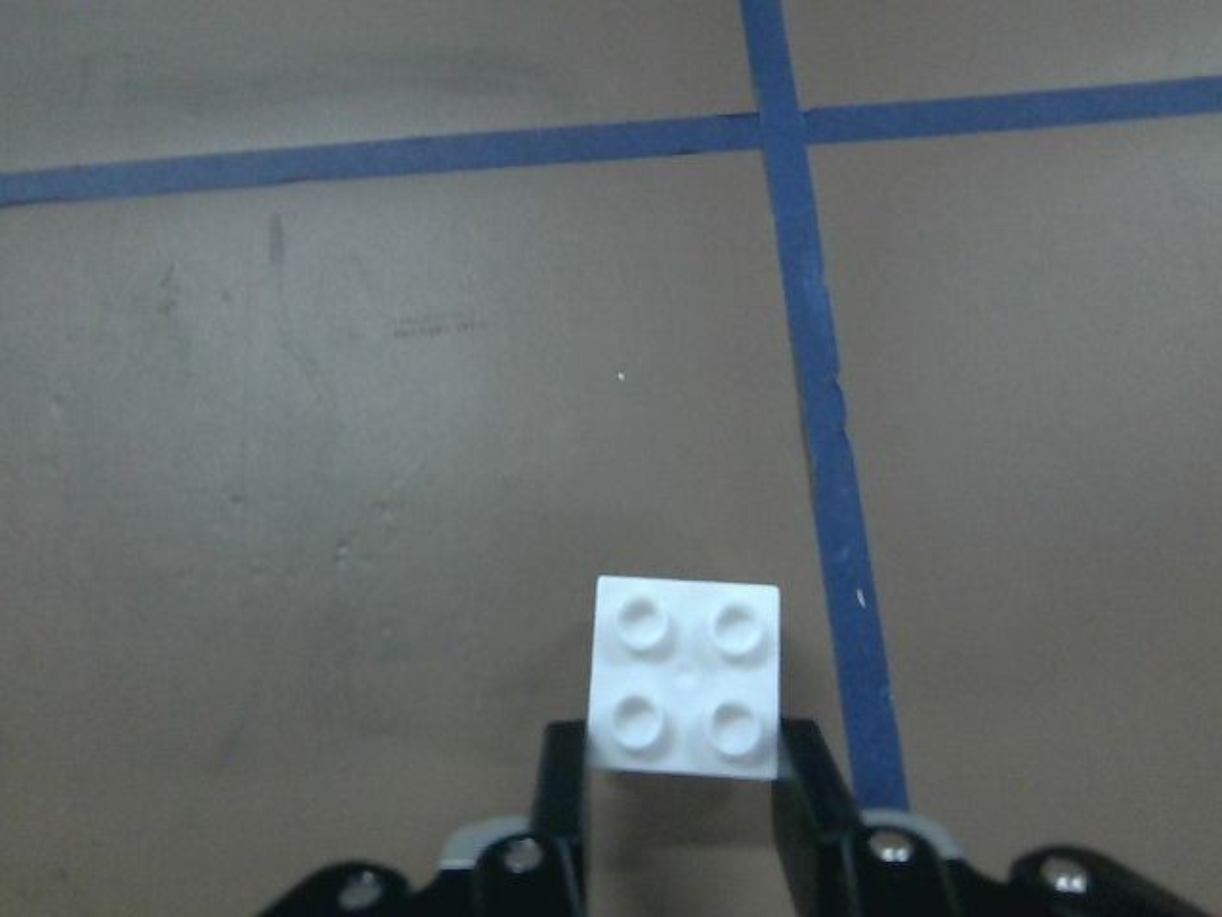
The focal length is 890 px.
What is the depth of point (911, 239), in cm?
22.6
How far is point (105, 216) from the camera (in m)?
0.24
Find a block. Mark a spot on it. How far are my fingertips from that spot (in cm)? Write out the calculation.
Where the fingertips would meet: at (680, 778), depth: about 16.0 cm
Block: at (684, 667), depth: about 14.7 cm
Forward = object depth - fingertip depth = 14.7 - 16.0 = -1.3 cm
Right of the fingertips: about 0.0 cm
Down from the fingertips: about -2.3 cm
Distance = sqrt(forward^2 + right^2 + down^2) = sqrt((-1.3)^2 + 0.0^2 + (-2.3)^2) = 2.6 cm
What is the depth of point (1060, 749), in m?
0.19
